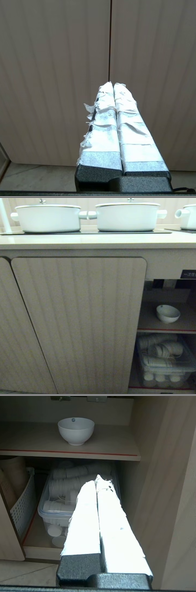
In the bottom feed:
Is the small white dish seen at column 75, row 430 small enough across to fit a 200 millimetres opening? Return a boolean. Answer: true
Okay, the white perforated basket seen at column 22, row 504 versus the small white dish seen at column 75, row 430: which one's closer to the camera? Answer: the small white dish
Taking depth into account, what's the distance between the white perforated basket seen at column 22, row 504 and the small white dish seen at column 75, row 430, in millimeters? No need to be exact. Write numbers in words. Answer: four hundred eleven millimetres
